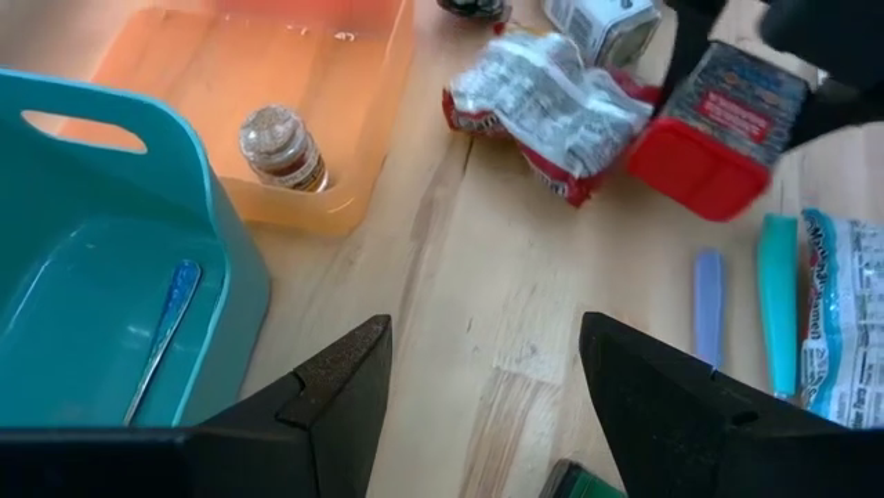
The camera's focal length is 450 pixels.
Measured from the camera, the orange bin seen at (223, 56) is 34.5 centimetres away.
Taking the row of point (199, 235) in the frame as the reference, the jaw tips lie below it.
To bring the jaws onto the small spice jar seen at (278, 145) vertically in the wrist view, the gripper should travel 2.6 centimetres up.
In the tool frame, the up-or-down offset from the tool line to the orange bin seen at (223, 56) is 8.2 centimetres up.
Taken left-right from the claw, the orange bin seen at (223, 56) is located 18.5 centimetres left.
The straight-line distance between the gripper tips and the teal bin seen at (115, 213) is 28.6 centimetres.
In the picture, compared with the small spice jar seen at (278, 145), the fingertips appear lower.
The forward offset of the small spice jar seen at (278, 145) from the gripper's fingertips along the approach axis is 15.8 centimetres.
